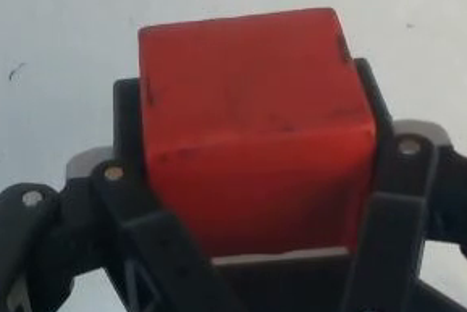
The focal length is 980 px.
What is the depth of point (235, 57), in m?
0.195
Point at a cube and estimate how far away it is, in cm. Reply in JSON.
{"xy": [254, 133], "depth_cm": 17.7}
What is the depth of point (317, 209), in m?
0.188
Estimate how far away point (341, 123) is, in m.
0.176
